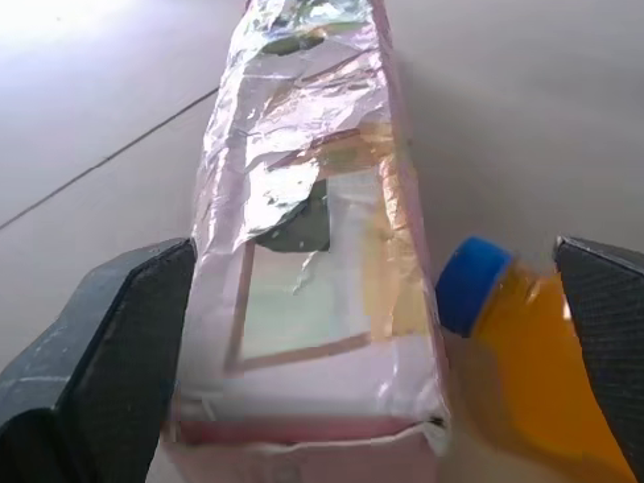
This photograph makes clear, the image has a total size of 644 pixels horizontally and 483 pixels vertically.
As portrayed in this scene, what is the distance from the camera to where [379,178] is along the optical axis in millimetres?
119

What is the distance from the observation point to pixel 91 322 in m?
0.07

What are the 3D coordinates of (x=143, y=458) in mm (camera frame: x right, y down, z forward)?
(-26, 32, 77)

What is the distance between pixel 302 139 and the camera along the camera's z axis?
5.20 inches

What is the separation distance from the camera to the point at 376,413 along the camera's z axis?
0.266 feet

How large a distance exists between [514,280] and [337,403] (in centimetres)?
6.8

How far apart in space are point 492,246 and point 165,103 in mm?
171

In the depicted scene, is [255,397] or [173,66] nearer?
[255,397]

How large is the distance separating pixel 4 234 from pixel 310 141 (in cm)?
11.8

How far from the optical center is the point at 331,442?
81 millimetres

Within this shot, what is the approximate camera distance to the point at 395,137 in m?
0.13

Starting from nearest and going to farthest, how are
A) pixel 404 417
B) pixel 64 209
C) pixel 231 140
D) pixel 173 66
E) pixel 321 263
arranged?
1. pixel 404 417
2. pixel 321 263
3. pixel 231 140
4. pixel 64 209
5. pixel 173 66

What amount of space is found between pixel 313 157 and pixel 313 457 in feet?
0.23

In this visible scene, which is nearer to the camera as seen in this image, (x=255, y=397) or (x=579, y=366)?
(x=255, y=397)

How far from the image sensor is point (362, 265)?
0.10 metres

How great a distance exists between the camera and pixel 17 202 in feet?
0.62

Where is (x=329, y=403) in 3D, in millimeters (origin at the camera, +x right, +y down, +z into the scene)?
(1, 26, 83)

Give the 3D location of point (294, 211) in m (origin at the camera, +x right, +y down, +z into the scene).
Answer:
(-0.006, -0.007, 0.115)

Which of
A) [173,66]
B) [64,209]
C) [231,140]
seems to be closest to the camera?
[231,140]

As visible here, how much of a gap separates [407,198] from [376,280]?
0.97 inches

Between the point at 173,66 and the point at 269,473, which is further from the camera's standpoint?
the point at 173,66

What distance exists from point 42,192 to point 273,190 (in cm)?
11.9

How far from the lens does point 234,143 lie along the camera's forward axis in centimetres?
13.6
